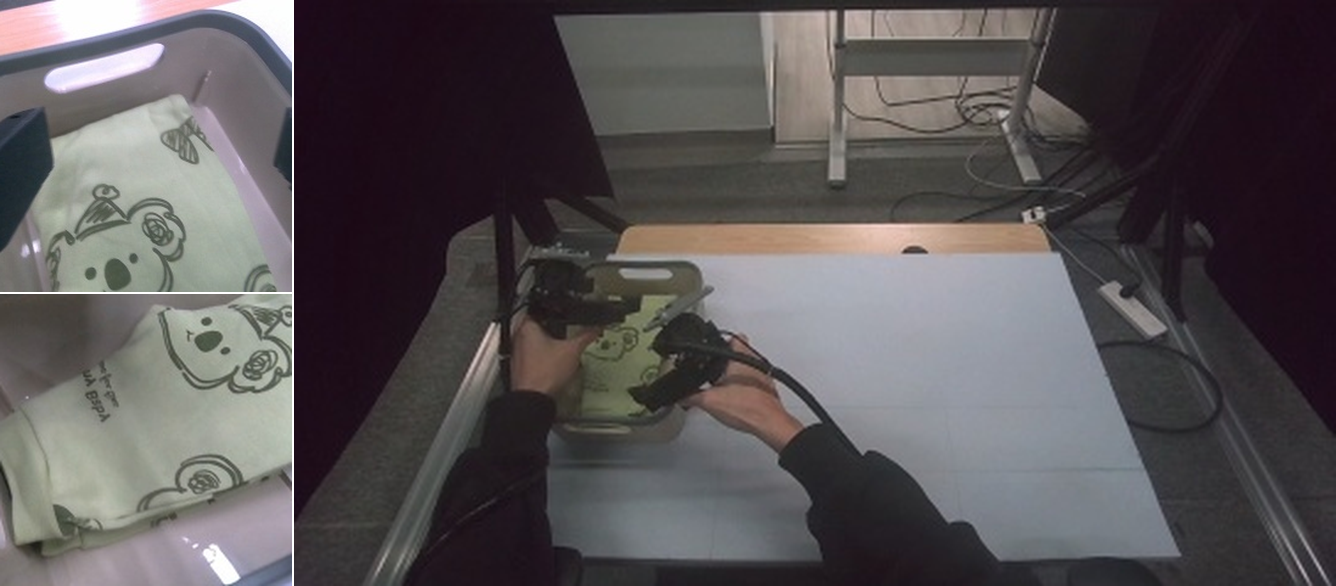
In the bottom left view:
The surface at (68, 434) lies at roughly 188 millimetres from the camera.
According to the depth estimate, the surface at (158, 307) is 235 millimetres from the camera.
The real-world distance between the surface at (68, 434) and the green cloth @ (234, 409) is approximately 86 millimetres.
